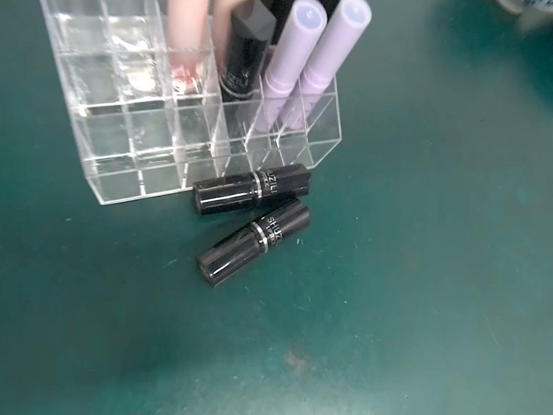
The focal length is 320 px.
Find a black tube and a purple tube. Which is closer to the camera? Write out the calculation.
Black tube: pixel (251, 242), depth ≈ 19.0 cm
Purple tube: pixel (350, 20), depth ≈ 14.7 cm
Depths: 14.7 < 19.0
Answer: purple tube
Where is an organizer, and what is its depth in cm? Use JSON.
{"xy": [212, 142], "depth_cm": 20.2}
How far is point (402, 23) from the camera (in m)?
0.28
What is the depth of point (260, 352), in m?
0.19
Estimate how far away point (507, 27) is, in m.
0.32
